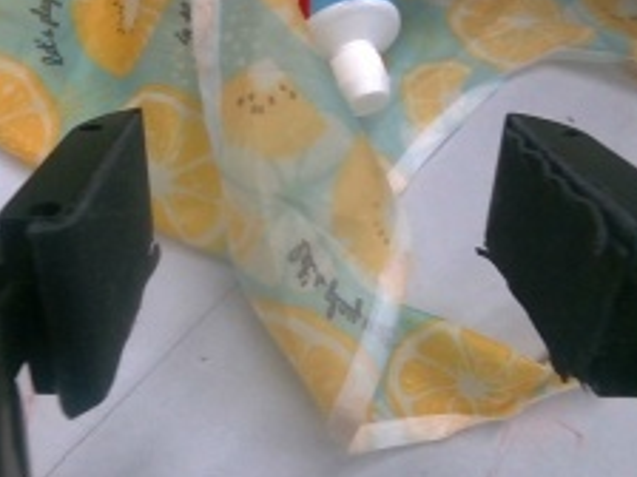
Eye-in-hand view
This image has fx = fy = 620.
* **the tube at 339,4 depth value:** 183 millimeters
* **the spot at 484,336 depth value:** 187 millimeters
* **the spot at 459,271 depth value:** 205 millimeters
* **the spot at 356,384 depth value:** 154 millimeters
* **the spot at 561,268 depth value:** 96 millimeters
